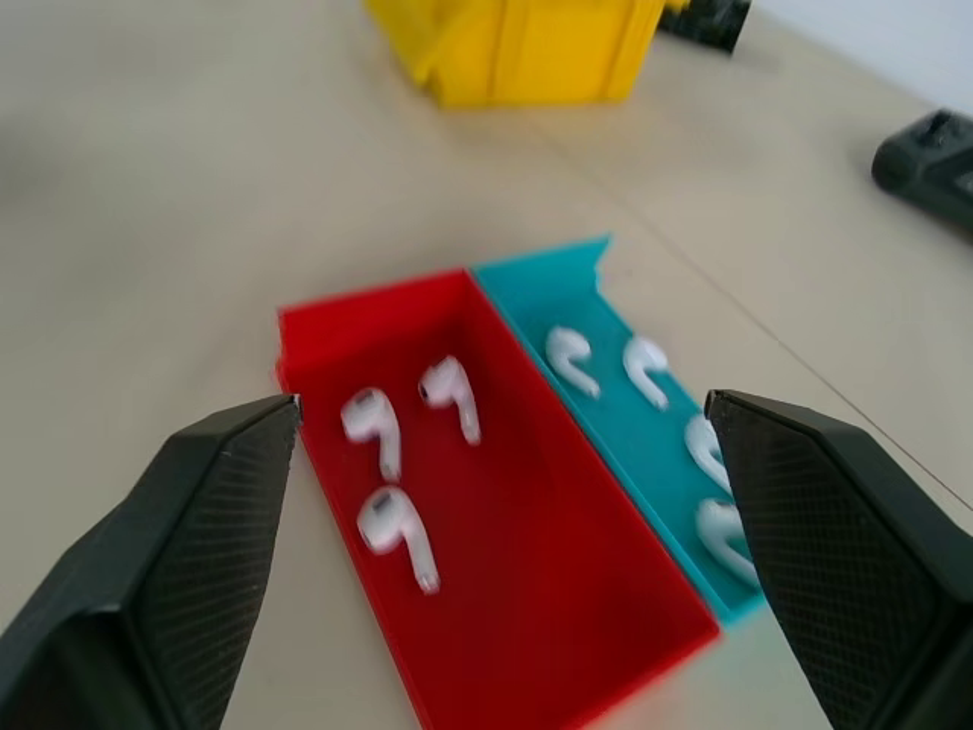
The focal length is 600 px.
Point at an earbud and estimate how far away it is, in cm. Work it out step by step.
Pixel: (367, 414)
Edge pixels: (356, 394), (398, 477)
Size in pixels = sqrt((398 - 356)^2 + (477 - 394)^2) = 93 px
True size ≈ 3.8 cm
Distance = focal length * true size / size in pixels = 600 * 3.8 / 93 = 24.5 cm
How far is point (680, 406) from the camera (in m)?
0.279
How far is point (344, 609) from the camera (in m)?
0.204
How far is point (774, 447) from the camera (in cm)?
8.2
